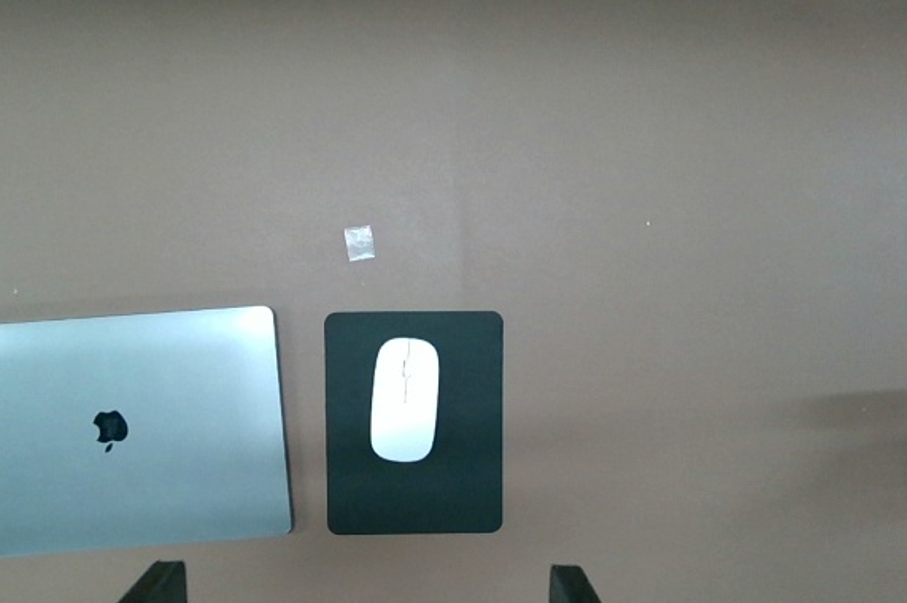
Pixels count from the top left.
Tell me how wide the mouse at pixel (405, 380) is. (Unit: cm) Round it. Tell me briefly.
For the mouse at pixel (405, 380), the width is 6 cm.

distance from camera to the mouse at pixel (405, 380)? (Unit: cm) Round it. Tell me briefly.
Seen from the camera, the mouse at pixel (405, 380) lies at a depth of 55 cm.

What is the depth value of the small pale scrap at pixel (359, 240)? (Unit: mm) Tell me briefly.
The depth of the small pale scrap at pixel (359, 240) is 558 mm.

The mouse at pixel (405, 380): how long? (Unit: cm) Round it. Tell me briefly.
The true length of the mouse at pixel (405, 380), not its pixel size, is 11 cm.

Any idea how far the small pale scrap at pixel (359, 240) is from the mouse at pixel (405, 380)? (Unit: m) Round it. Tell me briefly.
Straight-line distance, the small pale scrap at pixel (359, 240) to the mouse at pixel (405, 380): 0.13 m.

